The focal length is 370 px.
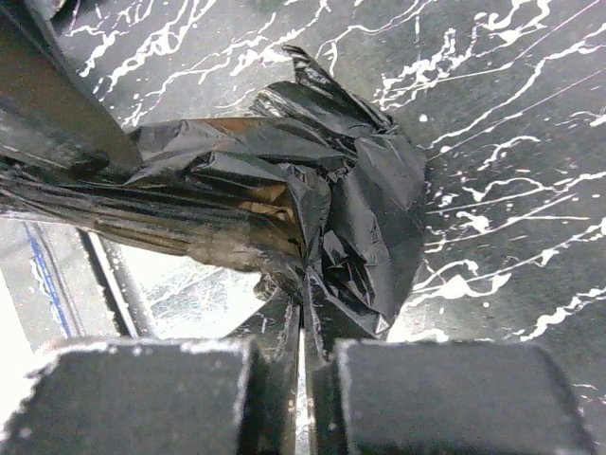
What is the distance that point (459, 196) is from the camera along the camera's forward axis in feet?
0.847

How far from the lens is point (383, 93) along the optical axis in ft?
0.892

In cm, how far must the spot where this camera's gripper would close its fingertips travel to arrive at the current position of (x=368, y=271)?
4.6

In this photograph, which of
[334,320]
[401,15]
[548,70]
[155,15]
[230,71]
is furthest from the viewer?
[155,15]

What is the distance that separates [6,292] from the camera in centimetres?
40.3

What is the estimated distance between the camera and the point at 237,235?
12.9cm

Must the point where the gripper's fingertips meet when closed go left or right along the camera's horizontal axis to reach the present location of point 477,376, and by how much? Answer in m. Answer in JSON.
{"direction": "right", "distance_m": 0.017}

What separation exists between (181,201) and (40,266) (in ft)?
1.178

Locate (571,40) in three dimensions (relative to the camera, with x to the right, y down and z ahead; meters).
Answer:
(0.169, -0.122, 0.234)

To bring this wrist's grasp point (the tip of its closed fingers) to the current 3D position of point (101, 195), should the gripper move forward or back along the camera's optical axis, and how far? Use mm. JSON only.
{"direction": "back", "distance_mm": 39}

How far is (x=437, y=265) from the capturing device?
0.867 feet

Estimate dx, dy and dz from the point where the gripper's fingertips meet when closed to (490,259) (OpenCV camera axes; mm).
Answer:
(128, 0, 104)

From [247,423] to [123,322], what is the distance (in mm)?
379

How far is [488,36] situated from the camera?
24.9cm

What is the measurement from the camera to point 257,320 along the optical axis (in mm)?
92

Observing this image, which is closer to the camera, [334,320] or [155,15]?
[334,320]

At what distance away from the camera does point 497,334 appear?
253 mm

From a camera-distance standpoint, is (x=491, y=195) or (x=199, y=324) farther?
(x=199, y=324)

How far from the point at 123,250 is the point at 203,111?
0.506ft

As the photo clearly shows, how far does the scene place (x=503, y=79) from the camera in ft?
0.809

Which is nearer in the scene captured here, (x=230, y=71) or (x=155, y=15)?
(x=230, y=71)

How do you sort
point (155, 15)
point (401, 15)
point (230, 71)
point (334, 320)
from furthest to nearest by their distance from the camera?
point (155, 15) > point (230, 71) > point (401, 15) > point (334, 320)

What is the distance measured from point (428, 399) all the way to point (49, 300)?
451 millimetres

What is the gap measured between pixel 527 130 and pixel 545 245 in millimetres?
77

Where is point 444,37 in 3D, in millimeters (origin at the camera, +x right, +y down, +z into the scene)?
(97, -136, 257)

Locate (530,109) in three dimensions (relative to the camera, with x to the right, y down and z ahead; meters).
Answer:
(0.148, -0.080, 0.242)
